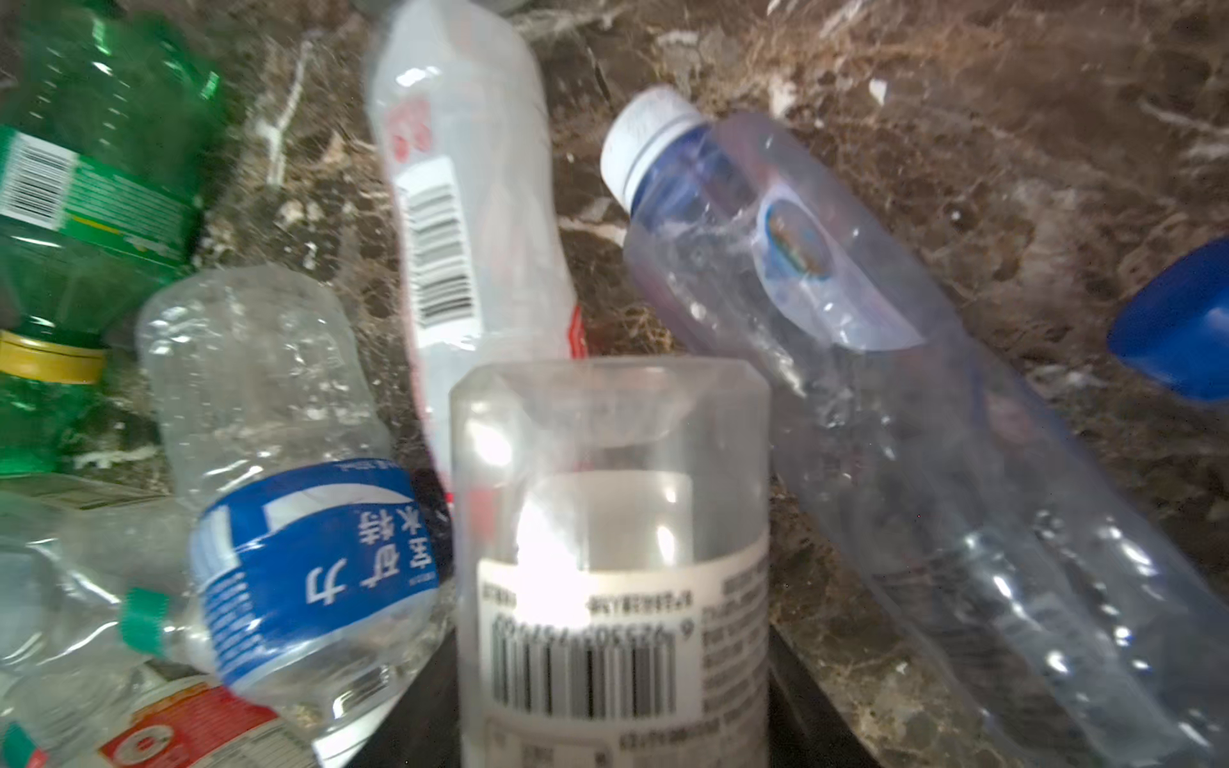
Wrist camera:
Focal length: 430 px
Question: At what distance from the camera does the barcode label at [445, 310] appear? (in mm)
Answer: 113 millimetres.

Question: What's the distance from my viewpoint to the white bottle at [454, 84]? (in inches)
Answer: 4.5 inches.

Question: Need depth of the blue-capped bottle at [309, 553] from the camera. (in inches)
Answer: 4.8 inches.

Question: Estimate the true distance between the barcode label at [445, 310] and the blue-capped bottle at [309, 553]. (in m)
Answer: 0.076 metres.

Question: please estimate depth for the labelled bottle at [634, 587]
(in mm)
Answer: 55 millimetres.

